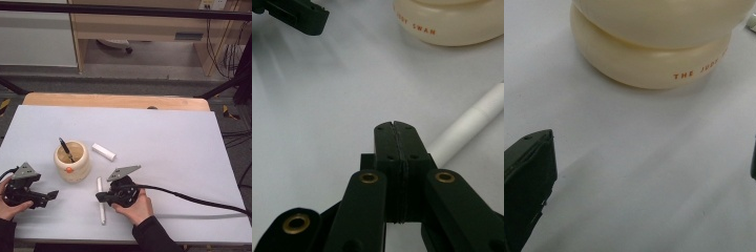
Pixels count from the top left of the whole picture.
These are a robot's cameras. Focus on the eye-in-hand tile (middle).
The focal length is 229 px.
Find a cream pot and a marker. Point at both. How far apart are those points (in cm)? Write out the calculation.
Cream pot: at (466, 20), depth ≈ 13.5 cm
Marker: at (473, 121), depth ≈ 12.6 cm
Offset across the image ≈ 6.0 cm
Depth offset = 13.5 − 12.6 = 0.9 cm
Straight-line distance = √(offset across the image² + depth offset²) = √(6.0² + 0.9²) = 6.1 cm
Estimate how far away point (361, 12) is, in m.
0.221
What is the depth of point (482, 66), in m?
0.149
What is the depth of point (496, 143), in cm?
12.2
